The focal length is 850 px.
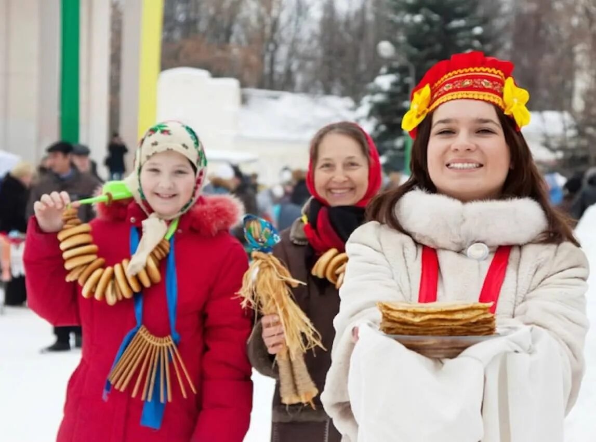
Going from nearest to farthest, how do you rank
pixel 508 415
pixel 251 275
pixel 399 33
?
1. pixel 508 415
2. pixel 251 275
3. pixel 399 33

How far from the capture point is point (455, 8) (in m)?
30.7

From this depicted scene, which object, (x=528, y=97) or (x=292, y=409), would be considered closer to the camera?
(x=528, y=97)

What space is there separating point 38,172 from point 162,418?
365 inches

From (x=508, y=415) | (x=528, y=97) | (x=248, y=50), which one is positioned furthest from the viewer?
(x=248, y=50)

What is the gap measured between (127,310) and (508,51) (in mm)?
43720

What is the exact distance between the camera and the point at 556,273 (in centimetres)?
195

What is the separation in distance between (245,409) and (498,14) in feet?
146

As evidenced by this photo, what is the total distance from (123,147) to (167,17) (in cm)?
3180

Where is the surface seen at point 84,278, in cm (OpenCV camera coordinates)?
(-72, 19, 288)

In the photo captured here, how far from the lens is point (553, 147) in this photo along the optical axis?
1265 inches

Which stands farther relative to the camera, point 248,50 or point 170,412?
point 248,50

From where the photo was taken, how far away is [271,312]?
2836 mm

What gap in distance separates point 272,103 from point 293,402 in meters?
35.3

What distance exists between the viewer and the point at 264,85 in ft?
153

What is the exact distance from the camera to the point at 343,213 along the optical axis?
3.04 metres

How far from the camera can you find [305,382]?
9.52 ft

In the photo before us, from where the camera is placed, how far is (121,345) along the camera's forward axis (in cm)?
288

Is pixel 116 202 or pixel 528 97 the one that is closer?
pixel 528 97

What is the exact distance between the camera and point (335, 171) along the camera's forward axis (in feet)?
10.5

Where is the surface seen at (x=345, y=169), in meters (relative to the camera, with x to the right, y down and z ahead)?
(0.18, -0.20, 3.20)

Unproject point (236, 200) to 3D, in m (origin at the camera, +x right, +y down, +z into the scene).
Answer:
(-0.24, -0.08, 3.28)

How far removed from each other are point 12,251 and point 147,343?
7.56 meters
